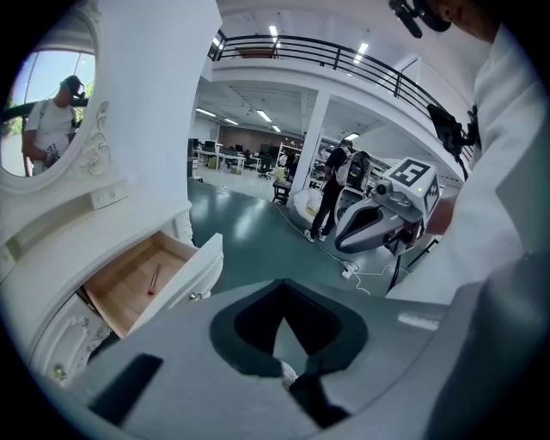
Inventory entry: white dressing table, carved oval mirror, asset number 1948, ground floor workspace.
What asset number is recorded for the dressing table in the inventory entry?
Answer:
1948
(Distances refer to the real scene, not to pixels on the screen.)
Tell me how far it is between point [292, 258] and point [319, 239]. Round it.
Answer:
0.8 metres
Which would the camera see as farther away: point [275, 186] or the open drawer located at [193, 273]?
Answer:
point [275, 186]
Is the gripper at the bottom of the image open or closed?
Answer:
It appears to be open.
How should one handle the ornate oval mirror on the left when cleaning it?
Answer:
Gently, with a soft cloth.
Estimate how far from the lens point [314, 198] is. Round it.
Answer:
2.8 metres
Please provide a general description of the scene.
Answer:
The photograph shows a spacious indoor workspace with a green floor, desks in the background and an upper level with a dark railing. A white dressing table with an oval mirror stands on the left, while a person in white on the right is near a handheld device bearing a black-and-white marker. Another person in dark clothing stands farther back.
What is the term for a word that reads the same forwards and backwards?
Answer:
Such a word is called a palindrome.
